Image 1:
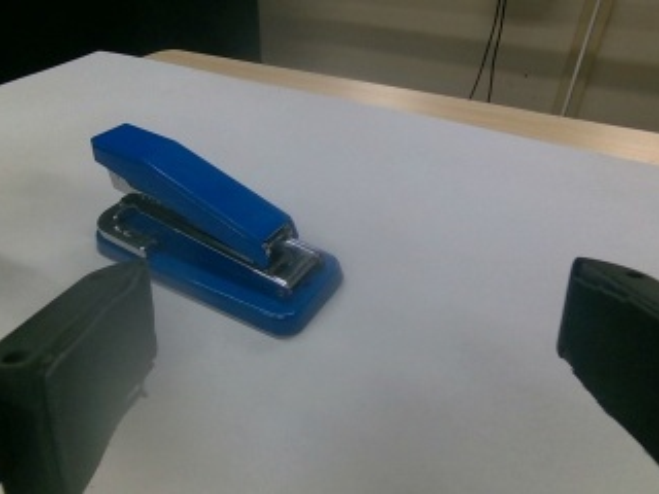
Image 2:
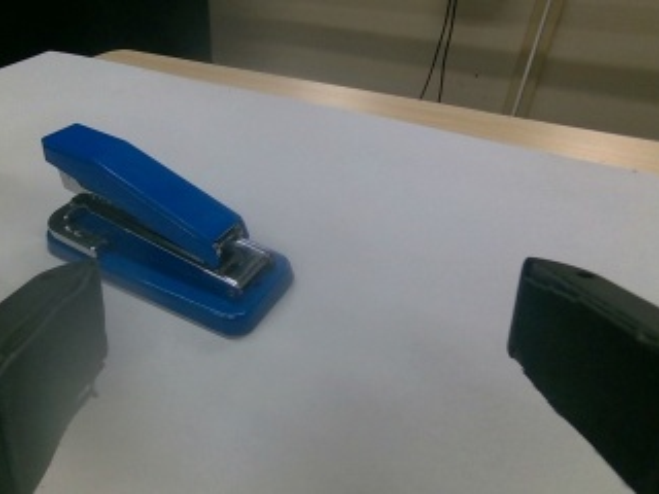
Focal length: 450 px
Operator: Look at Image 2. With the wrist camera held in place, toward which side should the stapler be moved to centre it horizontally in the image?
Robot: right
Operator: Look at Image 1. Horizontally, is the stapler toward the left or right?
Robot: left
